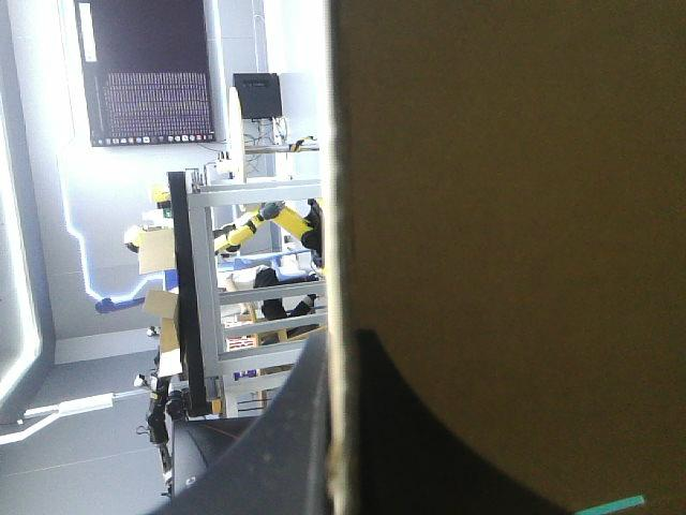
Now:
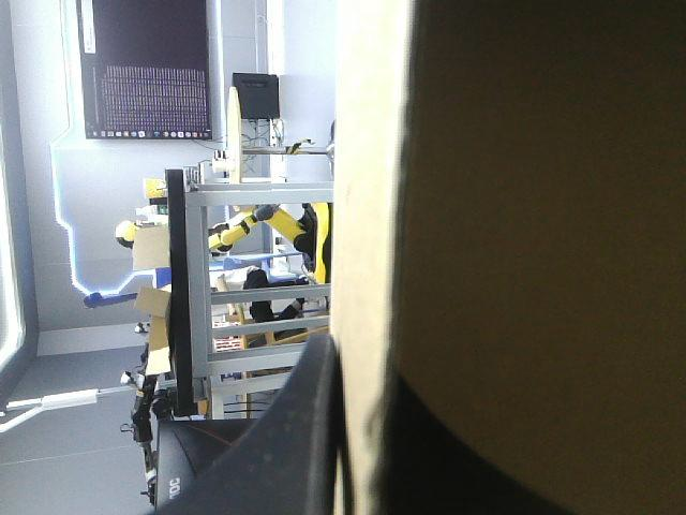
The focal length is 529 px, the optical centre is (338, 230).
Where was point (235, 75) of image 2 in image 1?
[235, 76]
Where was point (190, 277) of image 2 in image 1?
[196, 278]
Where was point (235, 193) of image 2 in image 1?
[239, 193]
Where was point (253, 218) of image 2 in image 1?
[259, 217]
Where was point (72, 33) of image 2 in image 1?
[72, 43]
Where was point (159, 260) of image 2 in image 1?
[166, 263]
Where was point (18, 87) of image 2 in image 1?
[22, 99]
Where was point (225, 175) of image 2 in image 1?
[231, 176]
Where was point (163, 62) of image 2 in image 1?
[164, 67]
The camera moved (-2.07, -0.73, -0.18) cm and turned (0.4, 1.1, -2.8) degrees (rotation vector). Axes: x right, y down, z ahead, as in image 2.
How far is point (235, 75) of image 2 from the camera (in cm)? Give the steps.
In image 1: (235, 76)
Lens distortion: small
Corrected for the turn = (235, 76) rotated by (-0.4, -1.1, 2.8) degrees = (232, 74)
Disparity in x = 232 − 235 = -3 px, too small to triangulate
Estimated depth ≈ 518.8 cm
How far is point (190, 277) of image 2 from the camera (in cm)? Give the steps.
In image 1: (196, 278)
Lens distortion: small
Corrected for the turn = (196, 278) rotated by (-0.4, -1.1, 2.8) degrees = (183, 275)
Disparity in x = 183 − 190 = -7 px, too small to triangulate
Estimated depth ≈ 175.7 cm
